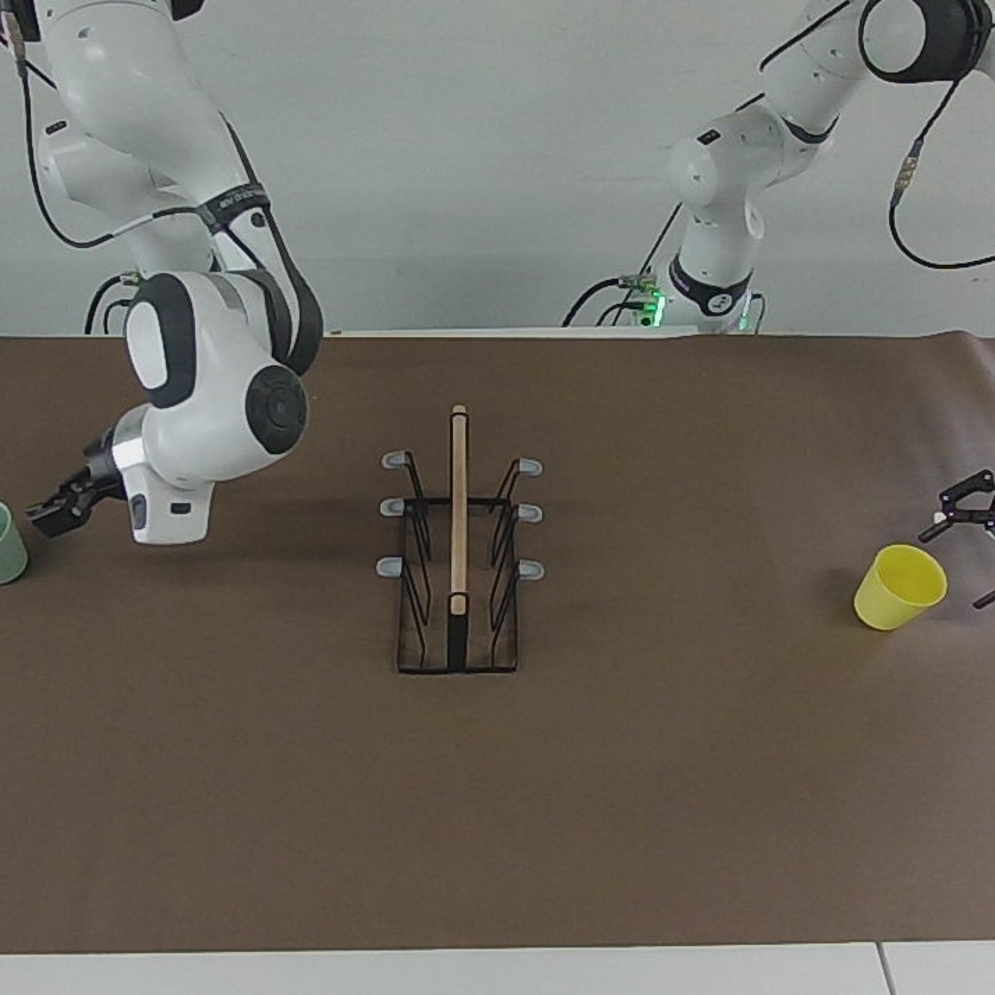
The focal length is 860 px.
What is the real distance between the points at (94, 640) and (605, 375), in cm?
74.5
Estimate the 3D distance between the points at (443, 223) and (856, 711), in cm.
131.6
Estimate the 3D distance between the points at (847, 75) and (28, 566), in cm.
110.1
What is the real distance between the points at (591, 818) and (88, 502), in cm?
57.9
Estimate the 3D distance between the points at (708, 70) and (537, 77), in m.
0.32
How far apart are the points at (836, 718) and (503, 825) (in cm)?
37.7
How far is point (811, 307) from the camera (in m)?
2.07
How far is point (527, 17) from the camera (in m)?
1.50
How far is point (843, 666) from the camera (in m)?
0.95
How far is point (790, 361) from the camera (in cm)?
122.0
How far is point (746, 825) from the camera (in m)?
0.85
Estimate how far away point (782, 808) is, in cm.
86.0
